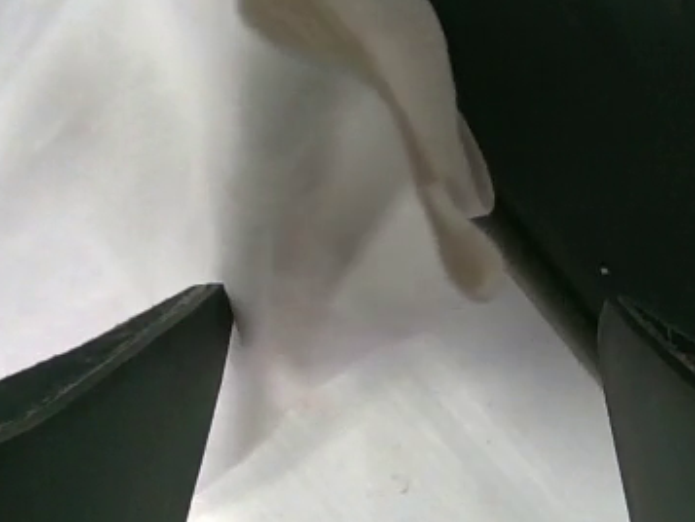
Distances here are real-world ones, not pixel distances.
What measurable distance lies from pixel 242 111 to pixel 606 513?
119mm

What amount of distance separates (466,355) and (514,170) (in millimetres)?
45

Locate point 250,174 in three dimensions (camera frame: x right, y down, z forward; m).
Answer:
(-0.017, -0.015, 0.136)

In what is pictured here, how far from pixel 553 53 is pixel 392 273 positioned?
0.053 metres

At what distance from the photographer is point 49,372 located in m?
0.106

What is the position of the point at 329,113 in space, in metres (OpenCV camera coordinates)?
(-0.003, -0.025, 0.131)

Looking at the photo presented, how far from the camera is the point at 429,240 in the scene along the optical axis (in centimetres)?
13.4

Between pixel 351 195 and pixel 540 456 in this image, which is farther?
pixel 540 456

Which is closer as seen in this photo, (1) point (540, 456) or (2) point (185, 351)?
(2) point (185, 351)

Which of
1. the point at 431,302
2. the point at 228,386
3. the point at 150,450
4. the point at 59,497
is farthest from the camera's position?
the point at 228,386

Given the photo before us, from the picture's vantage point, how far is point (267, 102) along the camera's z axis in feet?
0.425

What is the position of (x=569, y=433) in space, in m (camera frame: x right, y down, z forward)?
(0.050, 0.039, 0.168)

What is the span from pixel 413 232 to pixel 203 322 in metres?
0.041

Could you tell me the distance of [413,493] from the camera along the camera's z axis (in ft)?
0.632

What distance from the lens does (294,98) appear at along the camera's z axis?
0.129m

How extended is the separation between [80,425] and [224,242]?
5.3 cm

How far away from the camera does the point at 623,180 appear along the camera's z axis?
0.476 feet

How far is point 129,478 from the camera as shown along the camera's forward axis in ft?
0.364

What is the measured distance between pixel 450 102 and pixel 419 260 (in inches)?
1.15

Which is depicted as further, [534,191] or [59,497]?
[534,191]

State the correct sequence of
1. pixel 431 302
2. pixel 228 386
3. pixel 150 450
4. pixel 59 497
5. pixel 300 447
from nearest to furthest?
pixel 59 497, pixel 150 450, pixel 431 302, pixel 228 386, pixel 300 447

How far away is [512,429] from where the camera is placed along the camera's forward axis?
175 millimetres

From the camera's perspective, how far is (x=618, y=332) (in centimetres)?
12.9
